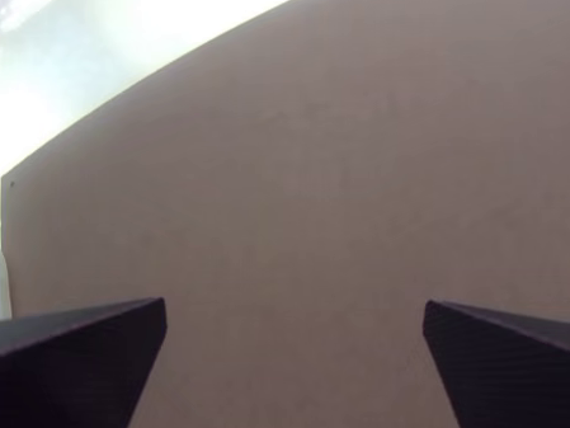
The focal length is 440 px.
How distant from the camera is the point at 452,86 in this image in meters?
0.33

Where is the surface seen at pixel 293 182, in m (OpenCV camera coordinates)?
(0.007, -0.024, 0.335)

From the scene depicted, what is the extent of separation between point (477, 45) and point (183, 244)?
30.5 centimetres

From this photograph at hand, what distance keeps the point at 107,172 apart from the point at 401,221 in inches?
10.94

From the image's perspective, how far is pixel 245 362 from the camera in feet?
0.94

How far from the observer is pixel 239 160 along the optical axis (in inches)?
14.14

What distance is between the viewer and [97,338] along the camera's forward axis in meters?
0.07

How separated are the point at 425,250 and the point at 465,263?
2.8 centimetres

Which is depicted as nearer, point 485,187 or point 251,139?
point 485,187

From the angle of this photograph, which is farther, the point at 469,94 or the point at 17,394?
the point at 469,94

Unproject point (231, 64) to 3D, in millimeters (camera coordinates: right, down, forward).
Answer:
(-53, -147, 412)

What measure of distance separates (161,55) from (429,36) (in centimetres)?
38.3

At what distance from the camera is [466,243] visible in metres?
0.28

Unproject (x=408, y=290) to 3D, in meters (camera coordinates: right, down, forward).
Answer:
(0.080, 0.050, 0.275)

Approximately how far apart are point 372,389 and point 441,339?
0.18 metres

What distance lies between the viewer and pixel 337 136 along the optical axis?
34.2cm

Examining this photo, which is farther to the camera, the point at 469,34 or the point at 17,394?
the point at 469,34

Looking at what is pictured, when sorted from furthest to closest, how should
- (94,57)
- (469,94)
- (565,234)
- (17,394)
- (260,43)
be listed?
(94,57), (260,43), (469,94), (565,234), (17,394)

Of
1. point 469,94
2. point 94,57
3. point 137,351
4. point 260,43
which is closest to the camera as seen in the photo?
point 137,351

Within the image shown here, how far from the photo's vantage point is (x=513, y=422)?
6.6 cm

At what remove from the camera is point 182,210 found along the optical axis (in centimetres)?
35.4

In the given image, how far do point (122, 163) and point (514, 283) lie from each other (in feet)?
1.15

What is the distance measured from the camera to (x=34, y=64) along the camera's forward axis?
50.8 centimetres
